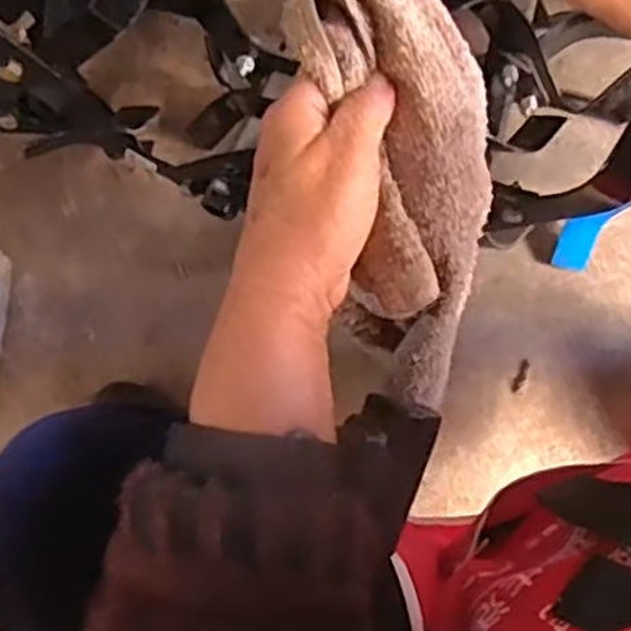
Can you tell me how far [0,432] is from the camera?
2.893 ft

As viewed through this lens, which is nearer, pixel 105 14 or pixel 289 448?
pixel 289 448

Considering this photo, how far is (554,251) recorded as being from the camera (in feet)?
2.995

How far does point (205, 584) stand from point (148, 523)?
3.3 cm

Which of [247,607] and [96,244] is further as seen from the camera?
[96,244]

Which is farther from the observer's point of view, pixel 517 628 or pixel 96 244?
pixel 96 244

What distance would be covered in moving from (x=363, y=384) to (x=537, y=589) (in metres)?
0.202

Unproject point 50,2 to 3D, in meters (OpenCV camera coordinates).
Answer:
(-0.241, -0.286, 0.791)

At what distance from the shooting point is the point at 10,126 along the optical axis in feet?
2.494

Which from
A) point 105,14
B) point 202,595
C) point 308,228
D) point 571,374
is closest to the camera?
point 202,595

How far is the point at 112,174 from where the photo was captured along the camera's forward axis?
94.6 centimetres

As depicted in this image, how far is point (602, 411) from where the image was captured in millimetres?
873

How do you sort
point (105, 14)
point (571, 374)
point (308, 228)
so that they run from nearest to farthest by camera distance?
point (308, 228) < point (105, 14) < point (571, 374)

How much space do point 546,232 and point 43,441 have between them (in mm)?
644

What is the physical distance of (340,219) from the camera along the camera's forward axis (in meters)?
0.345

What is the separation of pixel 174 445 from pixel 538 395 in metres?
0.606

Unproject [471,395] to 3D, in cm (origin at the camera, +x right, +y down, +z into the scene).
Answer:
(16.4, 8.4, 87.3)

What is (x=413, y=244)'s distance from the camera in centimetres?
38.6

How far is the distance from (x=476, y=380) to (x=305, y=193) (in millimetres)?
570

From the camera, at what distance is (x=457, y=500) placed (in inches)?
33.42

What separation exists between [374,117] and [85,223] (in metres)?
0.637

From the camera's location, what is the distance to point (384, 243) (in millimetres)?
388

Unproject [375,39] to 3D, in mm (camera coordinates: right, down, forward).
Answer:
(27, -123, 376)
